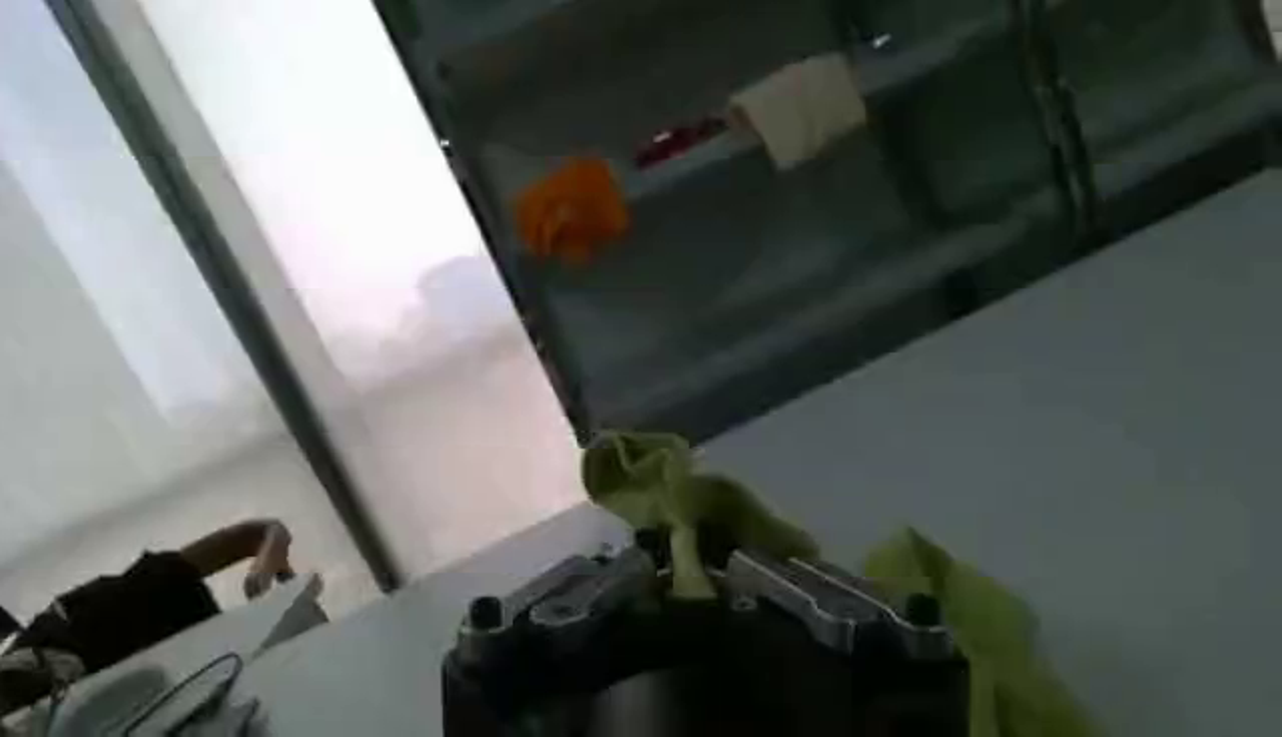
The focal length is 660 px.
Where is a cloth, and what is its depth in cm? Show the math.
Position in the image: (804, 107)
Edge pixels: (760, 134), (854, 80)
Size in pixels = sqrt((854 - 760)**2 + (134 - 80)**2) = 108 px
True size ~ 19.7 cm
Depth = focal length * true size / size in pixels = 660 * 19.7 / 108 = 120.4 cm
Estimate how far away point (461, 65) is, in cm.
122.3
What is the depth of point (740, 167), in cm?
151.9
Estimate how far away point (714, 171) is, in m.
1.511
